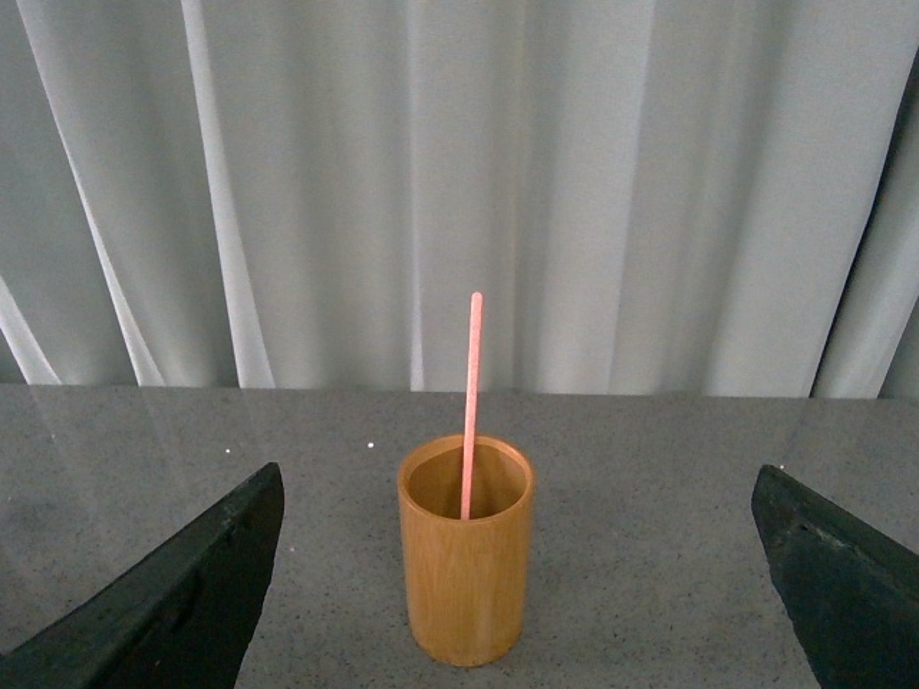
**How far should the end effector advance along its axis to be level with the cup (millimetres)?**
141

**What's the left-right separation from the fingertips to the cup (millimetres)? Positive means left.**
+6

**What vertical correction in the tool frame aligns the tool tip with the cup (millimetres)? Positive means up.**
-192

